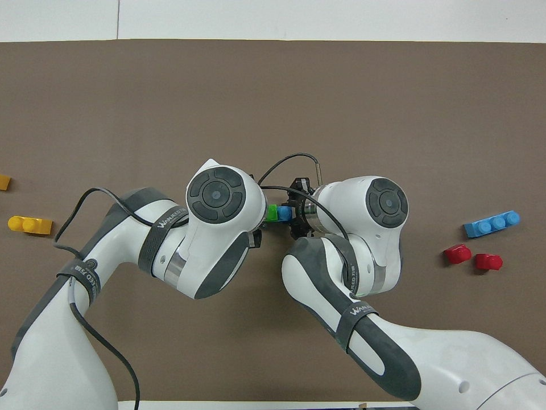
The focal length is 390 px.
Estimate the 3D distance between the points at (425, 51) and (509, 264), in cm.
50.9
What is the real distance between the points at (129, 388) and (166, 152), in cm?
50.8
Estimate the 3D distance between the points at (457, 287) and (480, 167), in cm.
26.9
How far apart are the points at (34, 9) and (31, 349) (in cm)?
88.3
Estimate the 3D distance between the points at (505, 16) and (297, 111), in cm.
54.0
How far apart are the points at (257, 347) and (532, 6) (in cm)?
100.3
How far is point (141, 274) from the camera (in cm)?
84.2
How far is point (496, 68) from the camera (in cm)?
88.8
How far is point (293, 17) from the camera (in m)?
0.913
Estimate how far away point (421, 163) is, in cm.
87.3
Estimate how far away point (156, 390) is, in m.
0.813
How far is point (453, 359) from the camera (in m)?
0.393
